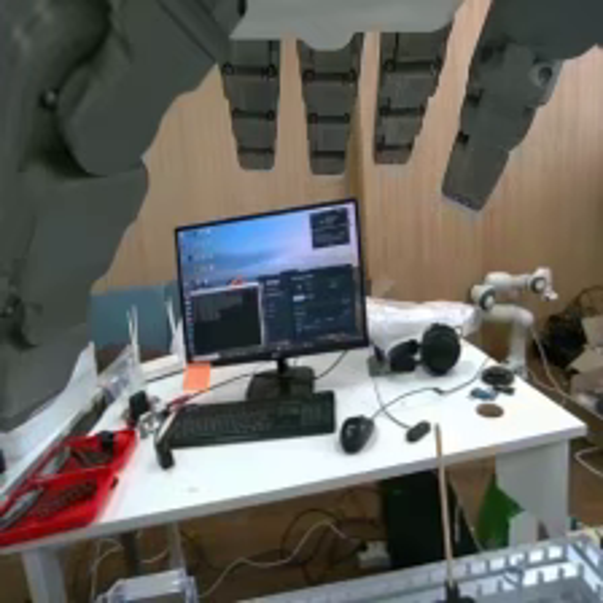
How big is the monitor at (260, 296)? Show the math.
Real span ≈ 52.1 cm
Opposite edges: (184, 304), (360, 286)
Span in pixels = √((360 − 184)² + (304 − 286)²) = 177 px
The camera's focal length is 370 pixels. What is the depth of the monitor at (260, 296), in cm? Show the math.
Depth = focal length × real span ÷ span in pixels = 370 × 52.1 ÷ 177 = 108.9 cm
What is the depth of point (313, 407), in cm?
95.7
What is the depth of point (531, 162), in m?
2.707
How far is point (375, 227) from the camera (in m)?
2.581
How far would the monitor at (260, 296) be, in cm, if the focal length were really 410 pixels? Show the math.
Depth = focal length × real span ÷ span in pixels = 410 × 52.1 ÷ 177 = 120.7 cm
